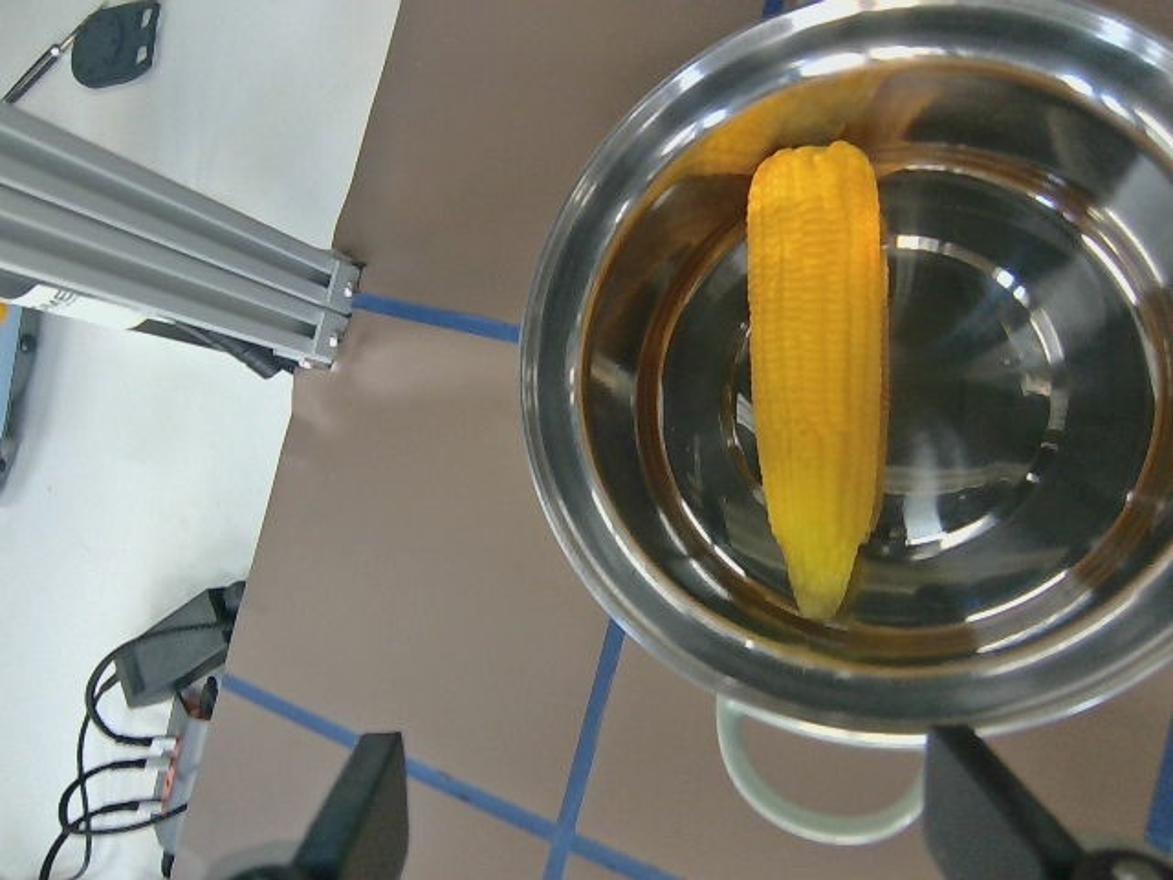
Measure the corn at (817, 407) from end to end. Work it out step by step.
Actual size ≈ 17.5 cm
Endpoints: (817, 147), (817, 618)
Size in the image = 618 − 147 = 471 px
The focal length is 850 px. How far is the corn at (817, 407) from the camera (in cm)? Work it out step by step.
Distance = focal length × actual size ÷ size in the image = 850 × 17.5 ÷ 471 = 31.6 cm
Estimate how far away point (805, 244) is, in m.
0.31
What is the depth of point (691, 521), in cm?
35.9
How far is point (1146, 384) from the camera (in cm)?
29.7
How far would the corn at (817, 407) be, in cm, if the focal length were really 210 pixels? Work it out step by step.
Distance = focal length × actual size ÷ size in the image = 210 × 17.5 ÷ 471 = 7.8 cm
